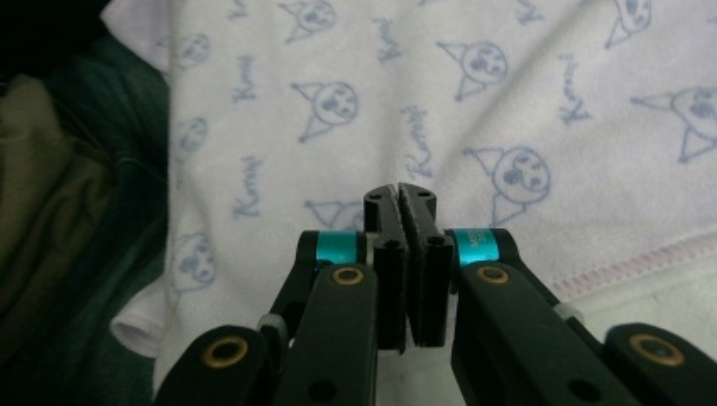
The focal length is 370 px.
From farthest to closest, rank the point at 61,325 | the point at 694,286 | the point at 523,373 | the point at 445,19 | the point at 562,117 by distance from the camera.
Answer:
the point at 61,325, the point at 445,19, the point at 562,117, the point at 694,286, the point at 523,373

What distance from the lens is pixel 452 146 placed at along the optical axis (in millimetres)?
129

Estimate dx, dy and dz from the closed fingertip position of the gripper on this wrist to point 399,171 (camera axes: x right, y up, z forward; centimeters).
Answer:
(0.6, 1.9, 1.5)

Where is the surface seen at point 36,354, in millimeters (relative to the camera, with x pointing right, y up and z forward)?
(-190, -89, 216)

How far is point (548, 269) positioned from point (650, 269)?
26 mm

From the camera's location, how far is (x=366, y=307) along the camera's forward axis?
64 mm

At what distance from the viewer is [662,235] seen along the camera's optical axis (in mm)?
102

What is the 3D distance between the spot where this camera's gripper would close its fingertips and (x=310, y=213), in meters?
0.034

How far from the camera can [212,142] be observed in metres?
0.147

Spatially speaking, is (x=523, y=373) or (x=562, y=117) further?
(x=562, y=117)

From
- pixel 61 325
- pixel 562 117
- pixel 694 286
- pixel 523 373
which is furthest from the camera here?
pixel 61 325

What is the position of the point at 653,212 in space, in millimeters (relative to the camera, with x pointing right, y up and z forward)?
(86, -2, 105)

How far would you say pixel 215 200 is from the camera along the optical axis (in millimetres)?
140

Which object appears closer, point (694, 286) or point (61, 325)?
point (694, 286)

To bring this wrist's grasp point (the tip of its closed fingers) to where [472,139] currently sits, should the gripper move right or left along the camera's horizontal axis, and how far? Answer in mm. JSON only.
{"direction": "right", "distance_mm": 31}

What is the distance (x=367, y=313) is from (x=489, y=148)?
0.084 meters

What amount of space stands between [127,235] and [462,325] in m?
0.256

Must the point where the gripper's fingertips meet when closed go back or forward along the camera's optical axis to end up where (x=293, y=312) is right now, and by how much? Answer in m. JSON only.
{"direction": "back", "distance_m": 0.037}

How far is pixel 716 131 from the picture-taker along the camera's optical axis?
0.114m

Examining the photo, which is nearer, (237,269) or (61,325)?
(237,269)

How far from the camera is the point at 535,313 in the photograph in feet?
0.199

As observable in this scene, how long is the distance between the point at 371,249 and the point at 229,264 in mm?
62

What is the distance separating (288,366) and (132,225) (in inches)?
10.11

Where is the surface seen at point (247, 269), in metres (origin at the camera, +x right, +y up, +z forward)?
(-0.035, -0.021, 0.117)

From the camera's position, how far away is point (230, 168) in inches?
5.60

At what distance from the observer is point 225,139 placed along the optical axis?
147mm

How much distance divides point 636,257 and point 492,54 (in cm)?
8.6
